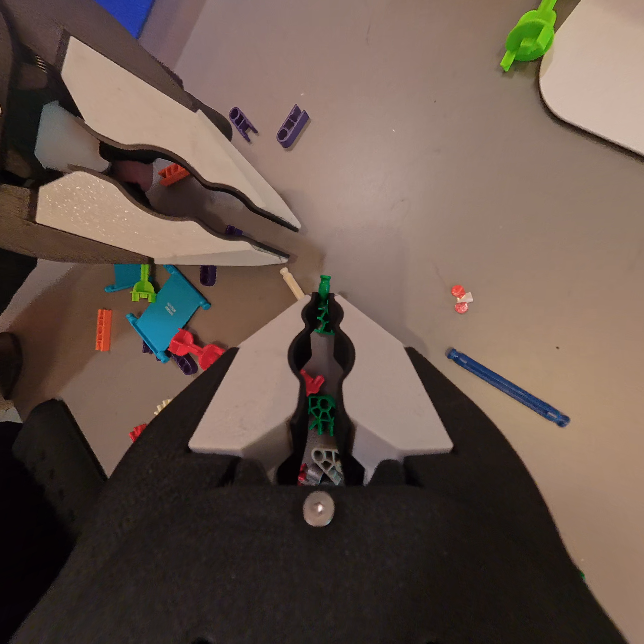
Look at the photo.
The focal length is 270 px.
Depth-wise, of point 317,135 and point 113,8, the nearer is point 317,135.
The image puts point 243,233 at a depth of 19 centimeters.
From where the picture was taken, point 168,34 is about 22 centimeters away.
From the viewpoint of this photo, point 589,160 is 12 centimeters away.
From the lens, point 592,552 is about 12 centimeters away.
